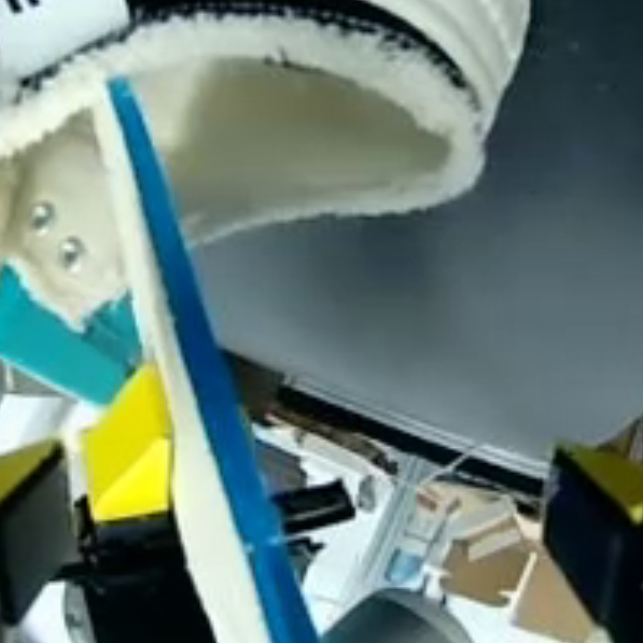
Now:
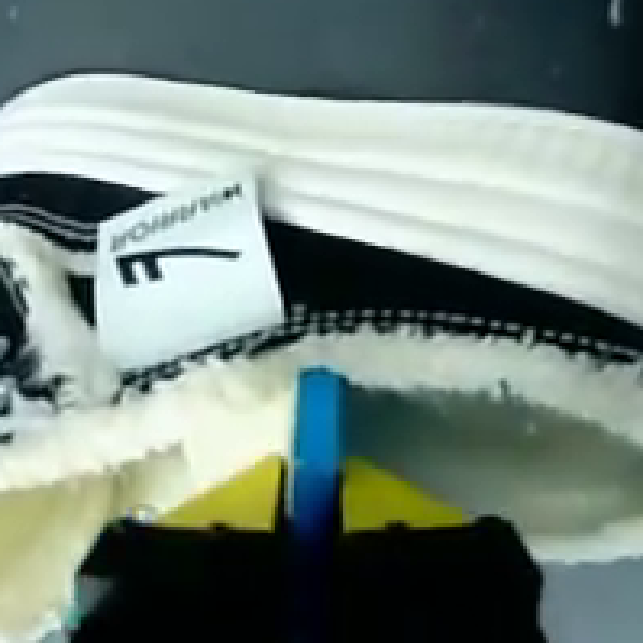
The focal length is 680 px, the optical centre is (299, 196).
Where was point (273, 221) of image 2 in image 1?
out of view
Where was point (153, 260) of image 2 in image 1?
out of view
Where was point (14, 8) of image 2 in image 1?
out of view
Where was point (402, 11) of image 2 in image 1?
out of view
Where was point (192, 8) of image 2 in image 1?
out of view
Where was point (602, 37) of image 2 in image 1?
out of view
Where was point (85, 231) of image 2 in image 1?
out of view
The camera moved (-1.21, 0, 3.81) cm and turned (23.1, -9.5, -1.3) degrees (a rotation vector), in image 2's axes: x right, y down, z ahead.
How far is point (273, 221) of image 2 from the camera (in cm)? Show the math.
Match in image 1: out of view, so can't triangulate
Depth ≈ 12.0 cm
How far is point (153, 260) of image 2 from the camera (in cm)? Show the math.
Match in image 1: out of view, so can't triangulate
Depth ≈ 12.1 cm
